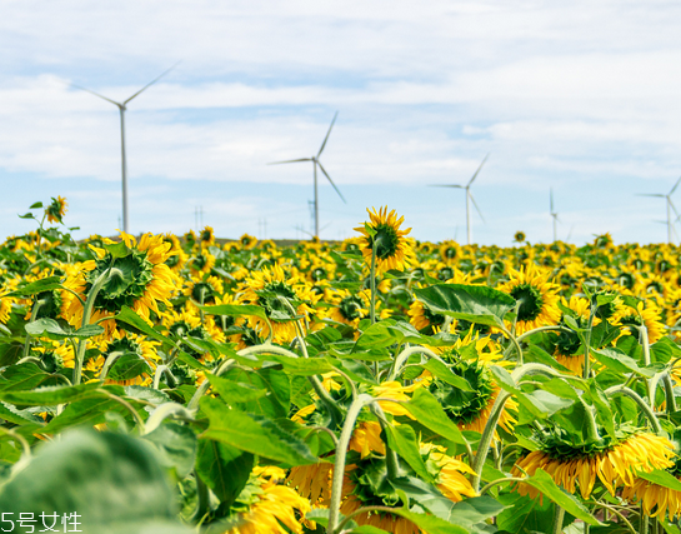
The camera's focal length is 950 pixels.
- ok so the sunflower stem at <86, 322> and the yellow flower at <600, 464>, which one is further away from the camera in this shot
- The sunflower stem.
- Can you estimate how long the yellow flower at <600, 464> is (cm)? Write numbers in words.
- Twenty-seven centimetres.
